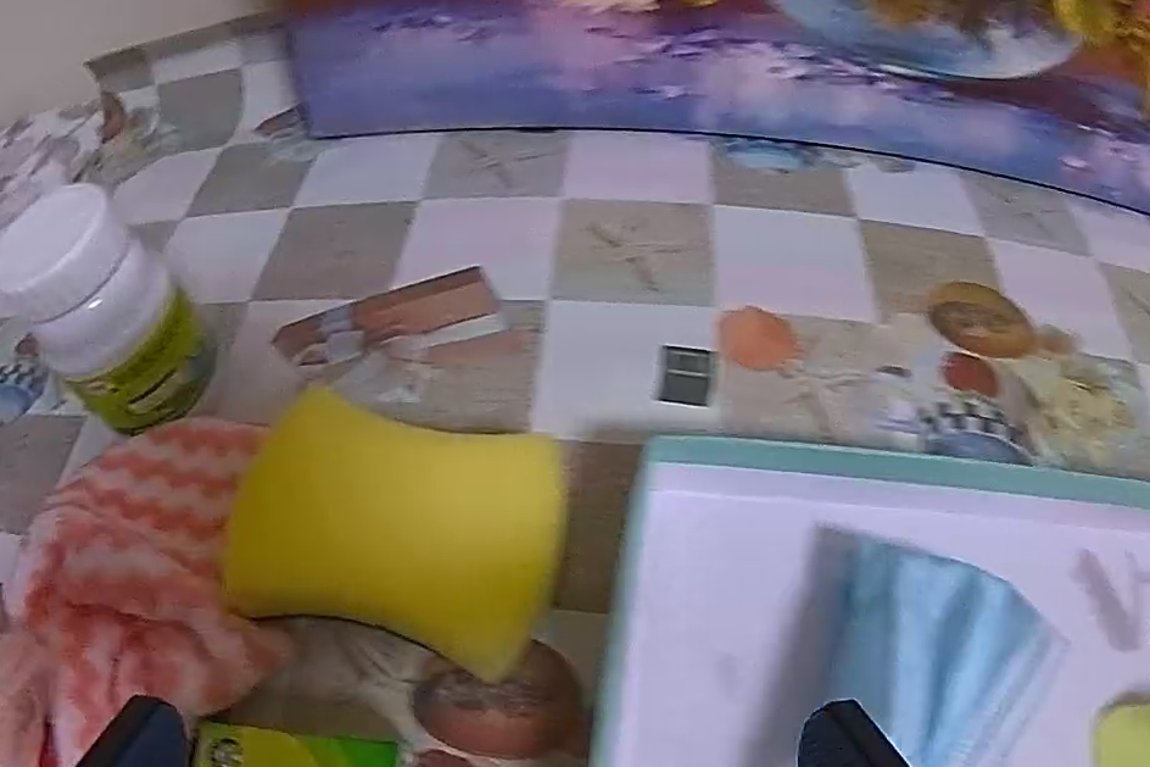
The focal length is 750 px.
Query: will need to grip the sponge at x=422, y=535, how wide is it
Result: Roughly 6.1 centimeters.
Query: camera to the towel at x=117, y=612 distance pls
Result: That's 20.7 centimeters.
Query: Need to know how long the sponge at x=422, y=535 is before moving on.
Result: Looks like 9.9 centimeters.
